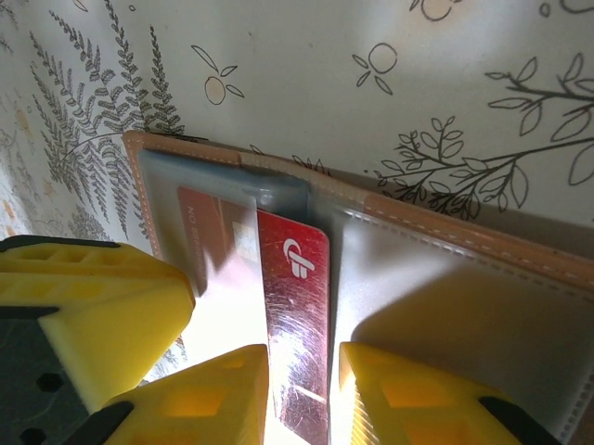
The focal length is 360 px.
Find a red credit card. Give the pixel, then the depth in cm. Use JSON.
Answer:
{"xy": [297, 297], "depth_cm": 9.7}

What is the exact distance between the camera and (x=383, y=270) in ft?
0.26

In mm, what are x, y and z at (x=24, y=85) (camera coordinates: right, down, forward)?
(-147, -73, 191)

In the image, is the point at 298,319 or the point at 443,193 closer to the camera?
the point at 443,193

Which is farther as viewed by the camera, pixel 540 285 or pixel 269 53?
pixel 269 53

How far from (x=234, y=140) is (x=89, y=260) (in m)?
0.07

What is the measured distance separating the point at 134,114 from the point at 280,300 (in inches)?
3.59

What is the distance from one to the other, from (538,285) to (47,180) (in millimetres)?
265

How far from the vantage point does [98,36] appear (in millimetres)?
129

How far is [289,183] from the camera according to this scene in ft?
0.29

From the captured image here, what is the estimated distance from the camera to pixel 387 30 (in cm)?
6.8

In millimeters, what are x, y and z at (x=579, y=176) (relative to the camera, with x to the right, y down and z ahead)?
(46, -7, 59)

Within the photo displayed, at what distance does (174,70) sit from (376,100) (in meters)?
0.07

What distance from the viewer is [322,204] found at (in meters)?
0.09

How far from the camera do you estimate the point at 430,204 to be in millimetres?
77

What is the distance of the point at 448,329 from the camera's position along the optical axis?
0.248 ft

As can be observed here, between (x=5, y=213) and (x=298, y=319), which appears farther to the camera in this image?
(x=5, y=213)

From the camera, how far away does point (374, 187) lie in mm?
84
